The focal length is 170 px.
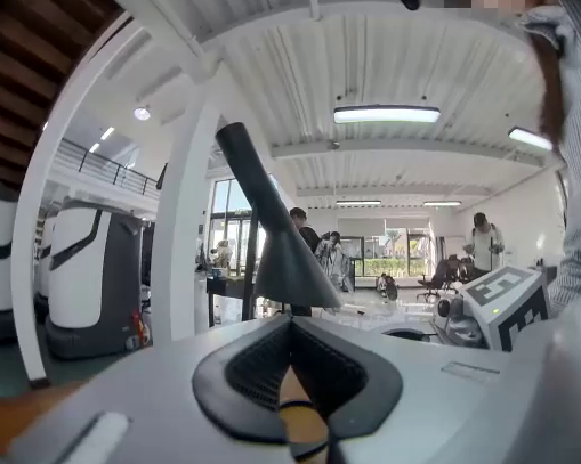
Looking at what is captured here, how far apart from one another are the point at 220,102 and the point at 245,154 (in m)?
1.684

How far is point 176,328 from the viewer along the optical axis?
0.931 m

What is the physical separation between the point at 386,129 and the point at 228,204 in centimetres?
710.5

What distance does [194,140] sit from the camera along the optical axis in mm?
1098

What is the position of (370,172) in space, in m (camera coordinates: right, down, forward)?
(1.759, -1.313, 3.501)

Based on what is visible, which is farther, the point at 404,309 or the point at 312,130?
the point at 404,309

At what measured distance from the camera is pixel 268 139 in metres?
2.564

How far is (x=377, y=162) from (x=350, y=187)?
51.56 inches

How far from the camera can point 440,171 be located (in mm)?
3042

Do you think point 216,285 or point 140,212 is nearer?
point 216,285

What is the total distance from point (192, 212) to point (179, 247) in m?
0.268

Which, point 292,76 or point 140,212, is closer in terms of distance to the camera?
point 292,76

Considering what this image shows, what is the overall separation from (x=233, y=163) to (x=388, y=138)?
298.7cm

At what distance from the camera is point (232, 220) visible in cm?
762.6

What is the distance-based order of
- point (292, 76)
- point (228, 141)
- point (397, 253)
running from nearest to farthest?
point (228, 141), point (292, 76), point (397, 253)

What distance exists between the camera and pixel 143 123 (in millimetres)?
4481

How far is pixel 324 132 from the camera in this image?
7.760 feet

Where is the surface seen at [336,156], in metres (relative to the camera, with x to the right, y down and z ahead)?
(0.858, -1.420, 3.041)

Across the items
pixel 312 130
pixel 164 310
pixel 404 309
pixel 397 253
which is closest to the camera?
pixel 164 310

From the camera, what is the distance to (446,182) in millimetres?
3479

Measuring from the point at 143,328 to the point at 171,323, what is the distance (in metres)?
0.455

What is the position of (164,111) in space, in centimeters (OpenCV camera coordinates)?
(-420.8, -409.2, 432.1)

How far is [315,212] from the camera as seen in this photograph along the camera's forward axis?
6486 mm
